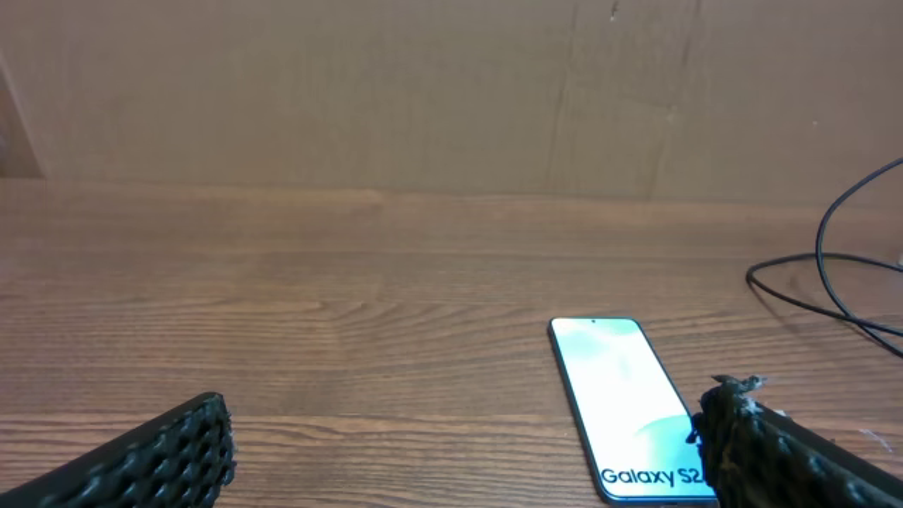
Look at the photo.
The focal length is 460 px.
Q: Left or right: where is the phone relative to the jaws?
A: right
